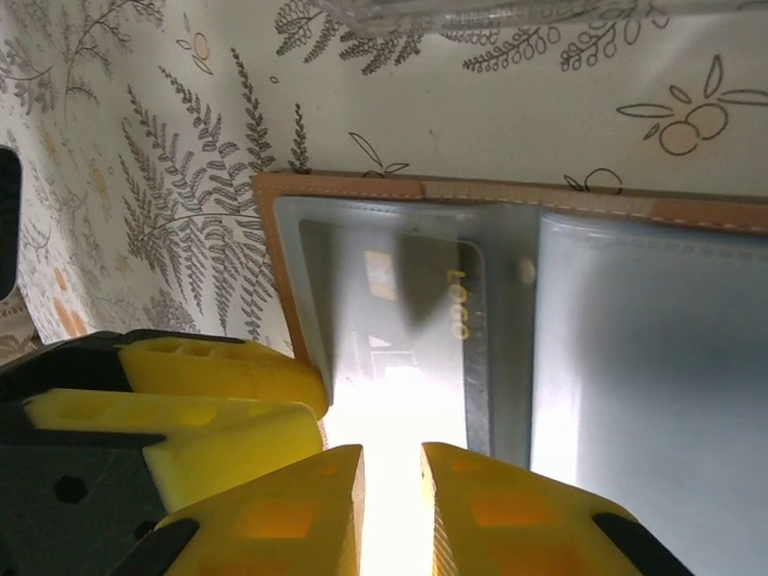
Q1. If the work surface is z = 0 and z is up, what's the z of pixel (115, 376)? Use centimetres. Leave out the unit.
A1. 4.9

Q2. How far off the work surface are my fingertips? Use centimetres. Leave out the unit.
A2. 3.1

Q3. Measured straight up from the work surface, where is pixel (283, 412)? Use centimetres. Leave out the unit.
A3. 3.2

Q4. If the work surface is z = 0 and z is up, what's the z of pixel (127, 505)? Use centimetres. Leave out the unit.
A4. 6.9

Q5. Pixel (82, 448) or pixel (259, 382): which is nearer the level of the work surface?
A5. pixel (259, 382)

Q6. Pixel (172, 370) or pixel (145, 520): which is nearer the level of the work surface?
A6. pixel (172, 370)

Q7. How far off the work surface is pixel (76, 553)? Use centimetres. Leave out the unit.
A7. 7.9

